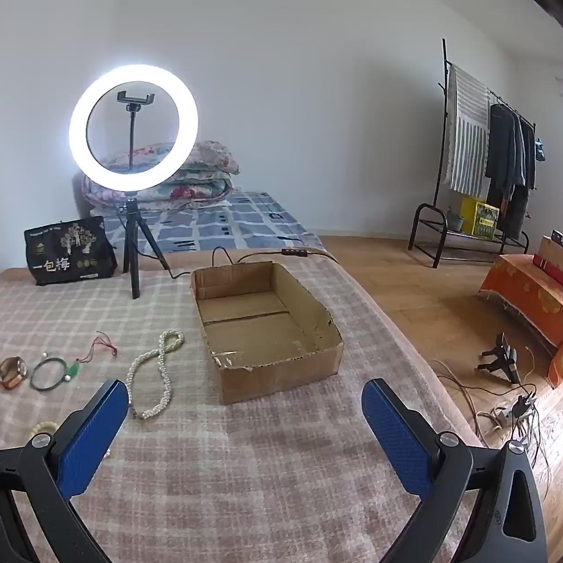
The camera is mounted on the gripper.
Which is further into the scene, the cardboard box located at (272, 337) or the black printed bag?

That would be the black printed bag.

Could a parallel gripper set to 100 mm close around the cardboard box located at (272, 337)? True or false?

false

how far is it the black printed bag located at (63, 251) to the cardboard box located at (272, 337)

Looks like 526 mm.

